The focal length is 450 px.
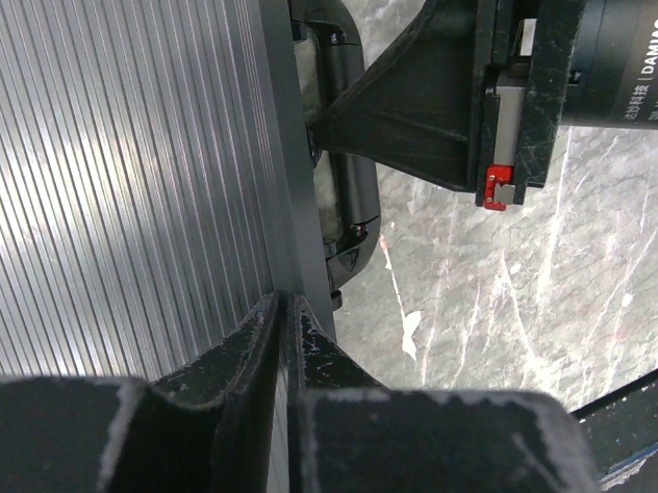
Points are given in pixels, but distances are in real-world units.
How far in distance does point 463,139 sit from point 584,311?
0.229m

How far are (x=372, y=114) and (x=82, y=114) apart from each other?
112mm

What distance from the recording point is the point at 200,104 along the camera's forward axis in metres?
0.130

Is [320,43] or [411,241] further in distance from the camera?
[411,241]

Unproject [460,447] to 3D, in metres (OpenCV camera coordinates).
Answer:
(0.009, 0.014, 0.032)

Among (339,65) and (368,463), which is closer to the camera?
(368,463)

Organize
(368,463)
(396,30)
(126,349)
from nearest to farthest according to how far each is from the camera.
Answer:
1. (368,463)
2. (126,349)
3. (396,30)

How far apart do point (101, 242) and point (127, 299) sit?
0.063 ft

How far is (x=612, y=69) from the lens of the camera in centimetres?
13.0

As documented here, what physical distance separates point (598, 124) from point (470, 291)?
164mm

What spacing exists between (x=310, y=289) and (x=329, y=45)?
0.127 meters

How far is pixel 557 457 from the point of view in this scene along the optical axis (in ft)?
0.104

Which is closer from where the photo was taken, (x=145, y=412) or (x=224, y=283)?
(x=145, y=412)

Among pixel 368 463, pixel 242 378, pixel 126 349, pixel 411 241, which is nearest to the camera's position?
pixel 368 463

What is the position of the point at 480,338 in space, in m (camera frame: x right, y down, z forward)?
(0.102, 0.062, 0.309)

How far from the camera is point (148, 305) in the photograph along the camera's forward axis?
13.8cm

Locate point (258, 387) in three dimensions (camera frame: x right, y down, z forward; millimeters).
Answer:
(-15, 29, 92)

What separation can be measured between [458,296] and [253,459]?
23.4cm

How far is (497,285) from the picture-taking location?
0.994 feet

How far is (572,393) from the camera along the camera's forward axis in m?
0.347

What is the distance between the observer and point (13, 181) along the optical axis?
0.122 m

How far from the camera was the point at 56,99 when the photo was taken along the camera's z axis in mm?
120

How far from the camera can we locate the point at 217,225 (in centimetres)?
13.9
